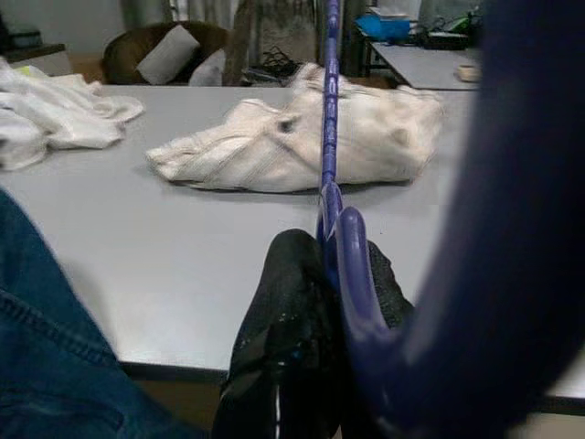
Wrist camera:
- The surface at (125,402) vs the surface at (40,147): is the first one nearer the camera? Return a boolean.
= True
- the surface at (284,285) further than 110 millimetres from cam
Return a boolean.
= False
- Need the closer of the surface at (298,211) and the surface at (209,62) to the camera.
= surface at (298,211)
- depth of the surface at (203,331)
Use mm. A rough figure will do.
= 262
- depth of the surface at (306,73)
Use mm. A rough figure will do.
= 456
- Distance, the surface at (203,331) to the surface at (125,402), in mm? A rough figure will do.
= 62
